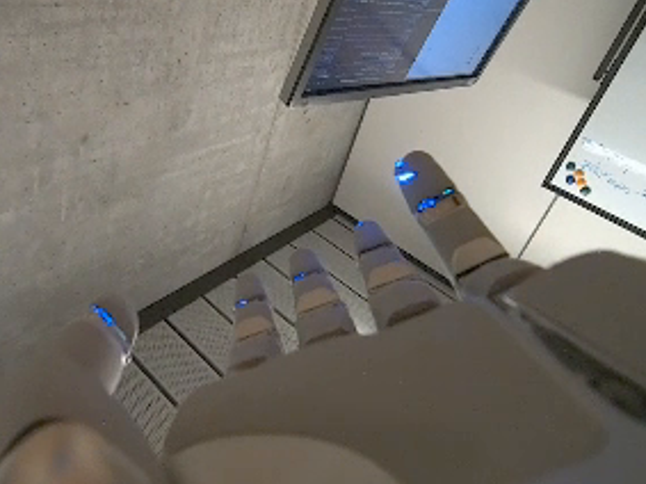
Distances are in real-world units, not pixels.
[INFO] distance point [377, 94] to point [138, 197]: 0.87 m
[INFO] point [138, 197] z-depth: 1.45 m
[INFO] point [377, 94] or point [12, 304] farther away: point [12, 304]
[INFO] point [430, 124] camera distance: 2.36 m
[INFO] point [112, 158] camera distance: 1.29 m
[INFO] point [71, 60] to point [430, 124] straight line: 1.67 m
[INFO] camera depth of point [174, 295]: 1.86 m
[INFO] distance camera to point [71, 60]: 1.04 m
